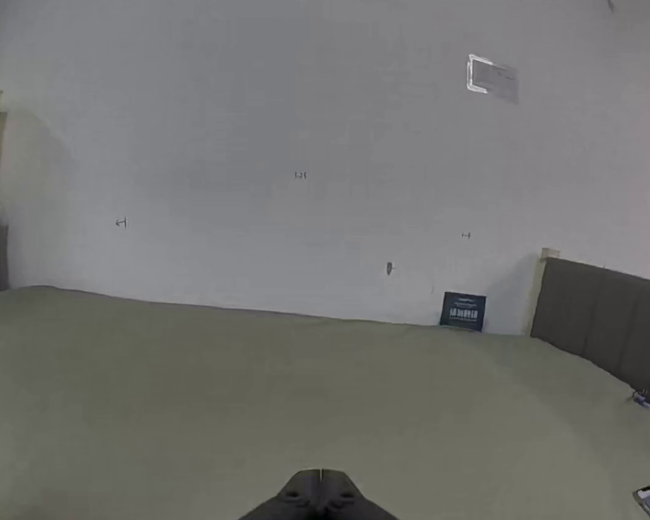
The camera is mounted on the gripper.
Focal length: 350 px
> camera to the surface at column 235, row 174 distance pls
1171 mm
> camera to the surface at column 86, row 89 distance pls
1101 mm
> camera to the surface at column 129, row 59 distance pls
1099 mm
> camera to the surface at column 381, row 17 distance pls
1131 mm
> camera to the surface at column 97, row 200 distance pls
1149 mm
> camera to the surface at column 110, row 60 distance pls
1093 mm
